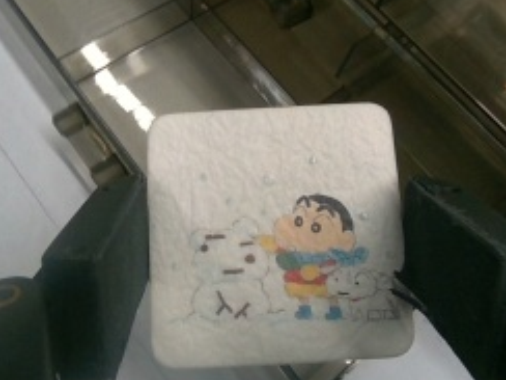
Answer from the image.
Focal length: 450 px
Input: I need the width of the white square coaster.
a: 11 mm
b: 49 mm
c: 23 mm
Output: b
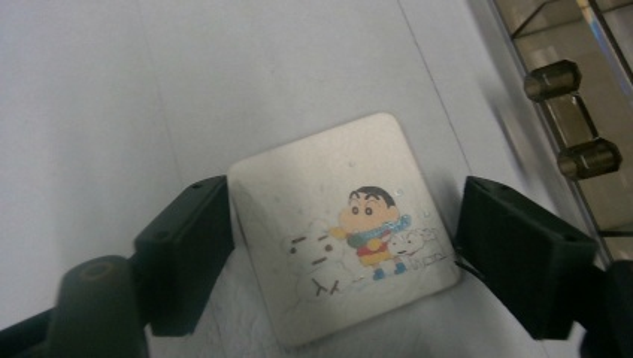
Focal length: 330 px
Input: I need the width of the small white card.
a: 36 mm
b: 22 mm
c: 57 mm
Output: c
